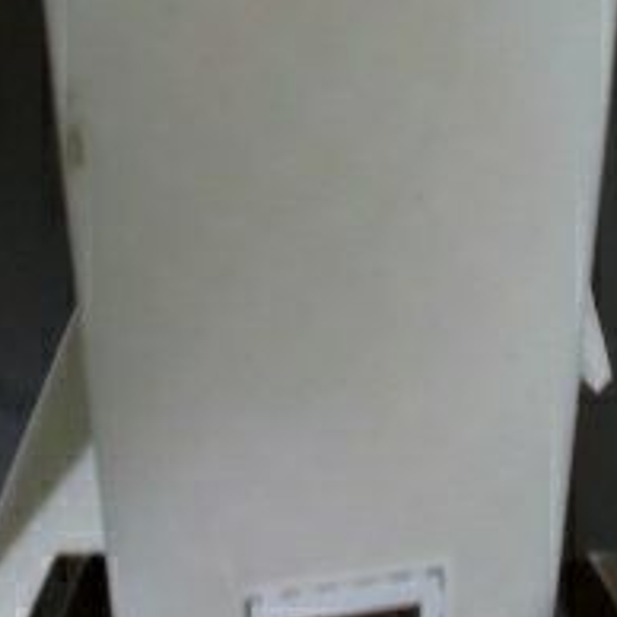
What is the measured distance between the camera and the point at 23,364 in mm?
216

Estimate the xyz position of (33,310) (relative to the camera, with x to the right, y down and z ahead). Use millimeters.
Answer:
(-117, 0, 212)

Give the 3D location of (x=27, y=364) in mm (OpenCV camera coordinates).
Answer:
(-122, 14, 216)

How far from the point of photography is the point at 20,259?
208 mm

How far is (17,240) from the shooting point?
0.207 m

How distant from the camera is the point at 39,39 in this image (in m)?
0.196

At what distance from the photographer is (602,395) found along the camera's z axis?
0.269 meters

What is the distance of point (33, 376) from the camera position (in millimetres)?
218

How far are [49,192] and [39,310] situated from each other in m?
0.029

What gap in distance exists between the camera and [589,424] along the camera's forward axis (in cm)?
27.1

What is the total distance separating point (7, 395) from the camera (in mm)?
217

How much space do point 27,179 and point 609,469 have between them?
0.983 ft

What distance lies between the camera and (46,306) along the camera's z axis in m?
0.213

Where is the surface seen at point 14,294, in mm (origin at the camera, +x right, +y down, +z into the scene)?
(-123, -3, 210)
